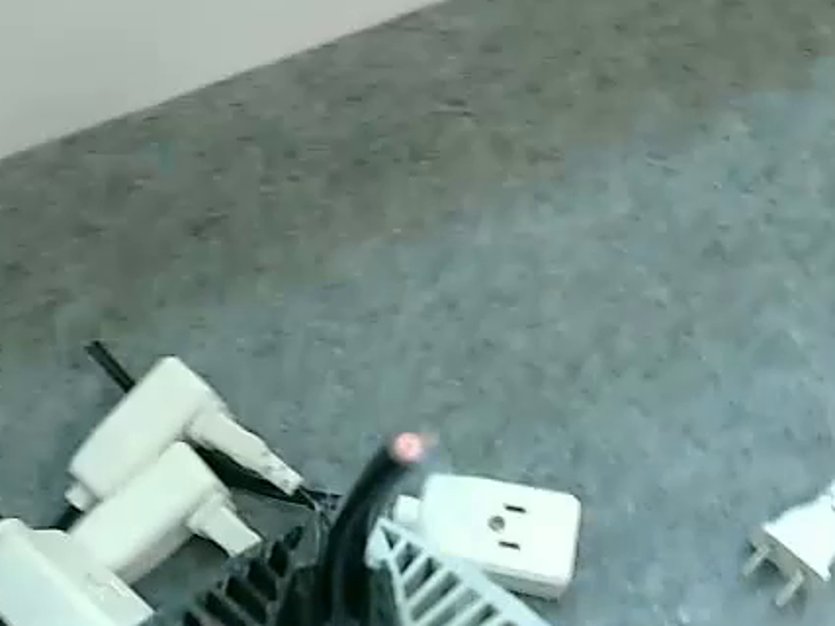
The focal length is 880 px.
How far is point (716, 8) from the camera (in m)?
0.357
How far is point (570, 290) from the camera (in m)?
0.312
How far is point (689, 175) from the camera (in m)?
0.328
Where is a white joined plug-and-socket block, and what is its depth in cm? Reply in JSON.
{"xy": [515, 529], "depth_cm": 26.0}
